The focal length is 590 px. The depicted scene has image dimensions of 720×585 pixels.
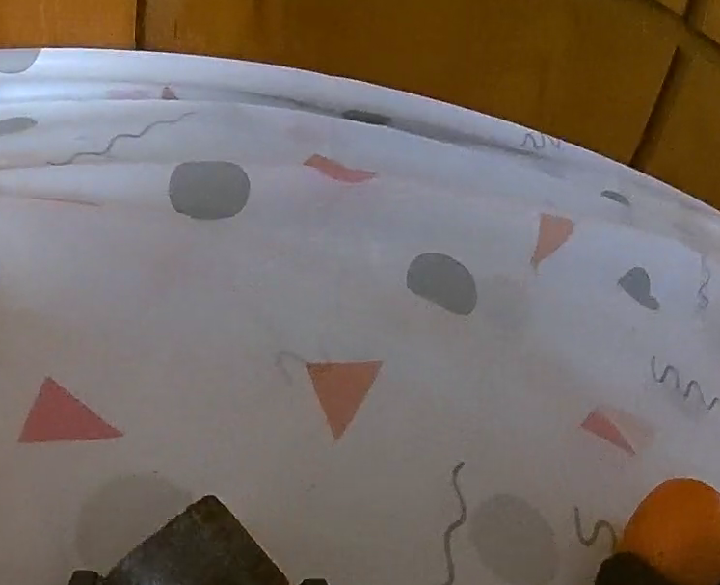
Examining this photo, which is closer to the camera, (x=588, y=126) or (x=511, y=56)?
(x=511, y=56)

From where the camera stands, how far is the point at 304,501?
0.455 feet

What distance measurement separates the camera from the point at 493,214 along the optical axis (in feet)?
0.88

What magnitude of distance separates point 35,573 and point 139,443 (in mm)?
44

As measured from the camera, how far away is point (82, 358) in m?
0.15

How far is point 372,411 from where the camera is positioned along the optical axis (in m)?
0.17

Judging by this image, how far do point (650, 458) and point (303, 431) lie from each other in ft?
0.46

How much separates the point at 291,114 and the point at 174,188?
0.435 ft

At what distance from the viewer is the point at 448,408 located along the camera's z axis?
0.616 feet

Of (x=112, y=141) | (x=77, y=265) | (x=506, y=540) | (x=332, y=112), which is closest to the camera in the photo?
(x=506, y=540)

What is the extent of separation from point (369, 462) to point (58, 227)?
12.9 cm

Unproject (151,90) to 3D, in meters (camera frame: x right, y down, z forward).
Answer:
(-0.112, -0.124, 0.321)

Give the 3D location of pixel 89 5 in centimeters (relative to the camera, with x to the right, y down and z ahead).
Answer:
(-14.7, -18.7, 30.9)

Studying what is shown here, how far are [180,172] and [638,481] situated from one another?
0.671 feet

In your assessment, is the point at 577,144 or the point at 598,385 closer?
the point at 598,385

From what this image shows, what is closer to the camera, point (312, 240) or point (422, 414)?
point (422, 414)

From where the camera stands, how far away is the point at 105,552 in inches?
4.24

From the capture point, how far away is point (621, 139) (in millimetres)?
447

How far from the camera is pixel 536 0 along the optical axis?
371 millimetres

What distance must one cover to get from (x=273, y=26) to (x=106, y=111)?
122mm

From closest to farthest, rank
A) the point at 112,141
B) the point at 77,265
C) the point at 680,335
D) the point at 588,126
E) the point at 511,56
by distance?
the point at 77,265, the point at 112,141, the point at 680,335, the point at 511,56, the point at 588,126

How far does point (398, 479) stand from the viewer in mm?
156

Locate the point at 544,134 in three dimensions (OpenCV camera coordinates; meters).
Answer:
(0.138, -0.119, 0.412)
